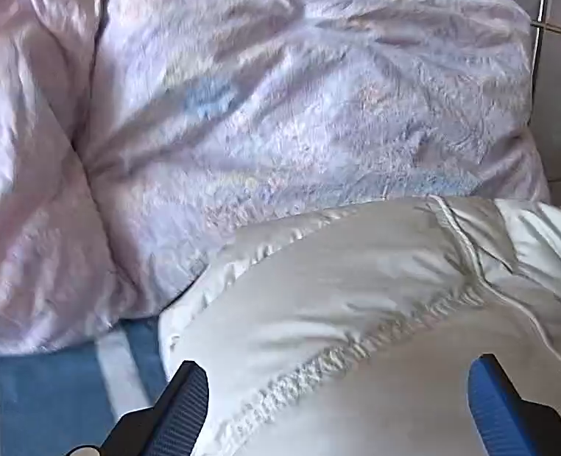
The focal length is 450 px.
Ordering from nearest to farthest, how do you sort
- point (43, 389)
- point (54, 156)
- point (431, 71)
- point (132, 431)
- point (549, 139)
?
point (132, 431) → point (43, 389) → point (54, 156) → point (431, 71) → point (549, 139)

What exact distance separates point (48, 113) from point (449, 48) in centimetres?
43.5

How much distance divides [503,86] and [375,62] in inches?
8.04

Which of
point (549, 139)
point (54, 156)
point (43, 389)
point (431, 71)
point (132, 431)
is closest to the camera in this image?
point (132, 431)

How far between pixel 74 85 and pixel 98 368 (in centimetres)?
25.9

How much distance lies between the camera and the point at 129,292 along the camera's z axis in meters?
0.401

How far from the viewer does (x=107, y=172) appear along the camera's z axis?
416mm

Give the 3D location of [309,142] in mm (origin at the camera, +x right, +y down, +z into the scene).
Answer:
(27, -81, 428)

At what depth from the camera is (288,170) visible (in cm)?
42.1

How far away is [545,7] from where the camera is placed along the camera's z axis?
1.024m

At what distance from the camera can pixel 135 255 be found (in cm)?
40.2

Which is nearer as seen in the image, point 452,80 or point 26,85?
point 26,85

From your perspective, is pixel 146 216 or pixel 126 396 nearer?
pixel 126 396

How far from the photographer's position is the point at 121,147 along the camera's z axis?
41.2cm

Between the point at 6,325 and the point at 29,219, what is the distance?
0.091m

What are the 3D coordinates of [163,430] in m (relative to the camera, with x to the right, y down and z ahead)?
(-0.026, 0.042, 0.086)

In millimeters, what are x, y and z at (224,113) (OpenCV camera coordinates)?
(-55, -110, 424)

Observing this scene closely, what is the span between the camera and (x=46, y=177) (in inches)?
14.25

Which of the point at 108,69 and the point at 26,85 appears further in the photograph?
the point at 108,69

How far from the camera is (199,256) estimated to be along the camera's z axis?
410mm

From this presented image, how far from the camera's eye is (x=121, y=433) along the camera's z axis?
8.3cm

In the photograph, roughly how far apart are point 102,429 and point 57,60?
320mm

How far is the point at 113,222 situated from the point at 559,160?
1436 millimetres
